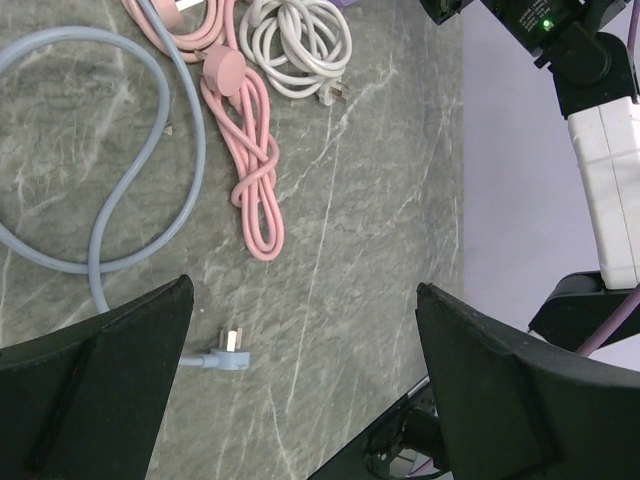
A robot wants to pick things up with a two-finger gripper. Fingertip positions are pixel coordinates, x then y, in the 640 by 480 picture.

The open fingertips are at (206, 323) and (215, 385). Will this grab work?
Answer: Yes

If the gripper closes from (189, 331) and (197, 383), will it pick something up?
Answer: Yes

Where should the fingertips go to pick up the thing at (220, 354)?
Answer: [[210, 316], [222, 385]]

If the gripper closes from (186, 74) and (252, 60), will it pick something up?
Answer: No

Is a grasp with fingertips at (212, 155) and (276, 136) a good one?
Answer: Yes

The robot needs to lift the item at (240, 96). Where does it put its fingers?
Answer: [[207, 159], [282, 145]]

